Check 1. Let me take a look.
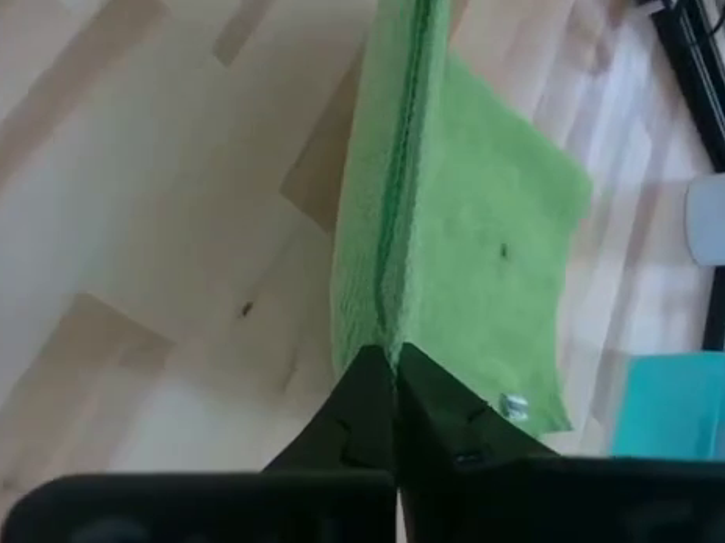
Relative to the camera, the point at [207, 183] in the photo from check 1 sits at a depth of 183 millimetres.
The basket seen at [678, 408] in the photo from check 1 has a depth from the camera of 406 millimetres.
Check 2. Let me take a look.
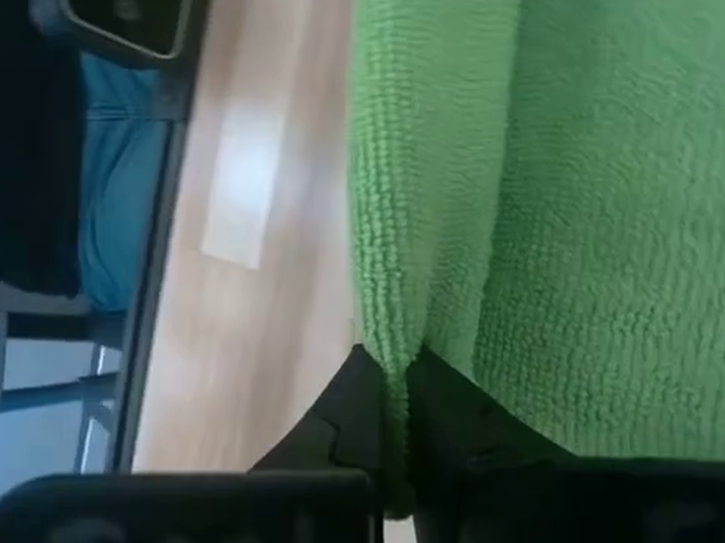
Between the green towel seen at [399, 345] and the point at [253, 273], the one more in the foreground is the green towel seen at [399, 345].
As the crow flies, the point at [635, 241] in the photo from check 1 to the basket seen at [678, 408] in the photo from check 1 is 144 millimetres.
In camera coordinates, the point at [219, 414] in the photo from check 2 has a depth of 177 millimetres.
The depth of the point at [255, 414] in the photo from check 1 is 194 millimetres.
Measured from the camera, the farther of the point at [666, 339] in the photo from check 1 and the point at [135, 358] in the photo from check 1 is the point at [666, 339] in the photo from check 1.
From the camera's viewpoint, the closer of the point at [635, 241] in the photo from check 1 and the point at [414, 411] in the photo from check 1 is the point at [414, 411] in the photo from check 1.
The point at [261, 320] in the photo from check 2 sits 166 millimetres from the camera.
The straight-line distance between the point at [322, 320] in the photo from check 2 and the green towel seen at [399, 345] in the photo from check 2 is 53 millimetres.
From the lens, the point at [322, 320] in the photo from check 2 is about 151 millimetres away.
